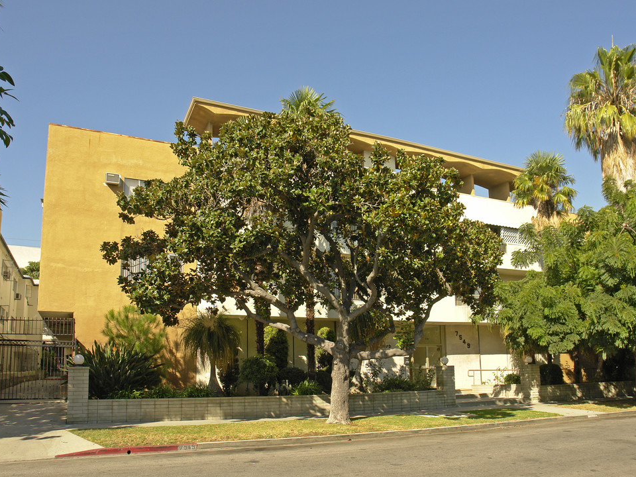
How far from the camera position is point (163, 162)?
23021mm

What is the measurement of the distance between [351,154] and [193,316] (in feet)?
34.5

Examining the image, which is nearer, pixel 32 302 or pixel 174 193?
pixel 174 193

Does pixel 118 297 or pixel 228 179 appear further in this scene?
pixel 118 297

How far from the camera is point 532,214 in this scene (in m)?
30.7

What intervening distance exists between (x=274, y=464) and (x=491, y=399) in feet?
54.8

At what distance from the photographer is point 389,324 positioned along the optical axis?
18.6 m

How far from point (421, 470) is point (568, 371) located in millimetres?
25206

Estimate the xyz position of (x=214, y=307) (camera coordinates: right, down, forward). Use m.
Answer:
(-3.73, 2.49, 19.94)

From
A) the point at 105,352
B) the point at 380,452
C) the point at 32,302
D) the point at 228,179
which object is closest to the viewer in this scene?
the point at 380,452

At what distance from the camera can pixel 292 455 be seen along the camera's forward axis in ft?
37.2

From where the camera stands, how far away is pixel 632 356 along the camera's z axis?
28314 mm

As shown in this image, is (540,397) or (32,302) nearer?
(540,397)

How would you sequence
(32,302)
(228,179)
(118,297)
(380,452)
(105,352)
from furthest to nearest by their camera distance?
(32,302), (118,297), (105,352), (228,179), (380,452)

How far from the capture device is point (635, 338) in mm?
19370

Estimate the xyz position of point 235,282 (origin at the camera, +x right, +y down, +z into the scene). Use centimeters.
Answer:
(-253, 135, 1698)

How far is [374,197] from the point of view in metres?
14.7

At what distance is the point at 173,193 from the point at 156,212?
1304mm

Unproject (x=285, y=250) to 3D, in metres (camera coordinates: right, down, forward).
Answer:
(-0.96, 0.34, 16.13)

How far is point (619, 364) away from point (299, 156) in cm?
2323

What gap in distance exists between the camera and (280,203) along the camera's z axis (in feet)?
48.3

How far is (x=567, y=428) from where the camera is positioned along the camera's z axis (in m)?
15.6

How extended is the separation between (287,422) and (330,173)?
7149 millimetres
